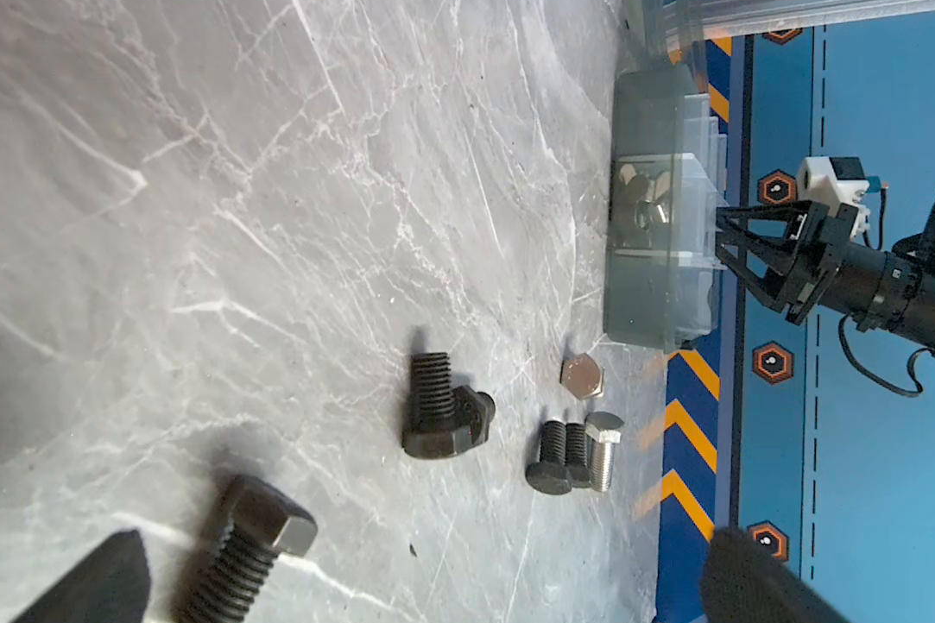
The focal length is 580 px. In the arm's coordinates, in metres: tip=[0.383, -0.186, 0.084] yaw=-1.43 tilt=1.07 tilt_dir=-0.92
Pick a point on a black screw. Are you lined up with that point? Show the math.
Black screw: pixel (239, 568)
Spot straight below the gripper: (155, 470)
Error right in the image ≈ 0.013 m
Error up in the image ≈ -0.023 m
Image right, in the arm's axes = (cos(yaw), sin(yaw)) = (cos(-1.43), sin(-1.43)) = (0.140, -0.990)
Image up, in the arm's axes = (-sin(yaw), cos(yaw)) = (0.990, 0.140)
Move = error right × image right + error up × image up = 0.013 × (0.140, -0.990) + (-0.023) × (0.990, 0.140) = (-0.021, -0.016) m
Target = tip + move = (0.383, -0.186) + (-0.021, -0.016) = (0.362, -0.202) m
Length of the move = √((-0.021)² + (-0.016)²) = 0.026 m
Lined up (within 0.02 m)? 0.026 ≥ 0.02, so no
